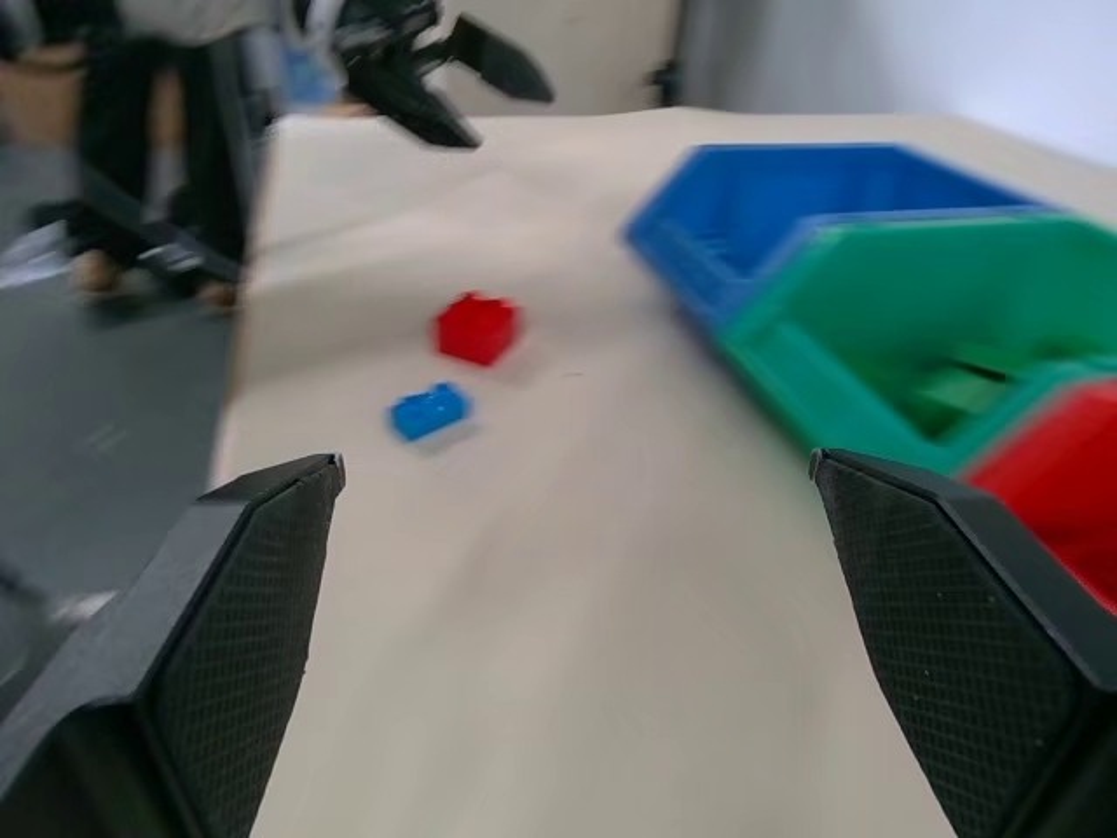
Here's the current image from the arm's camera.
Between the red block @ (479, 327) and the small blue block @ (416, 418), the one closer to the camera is the small blue block.
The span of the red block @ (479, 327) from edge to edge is 3.7 centimeters.
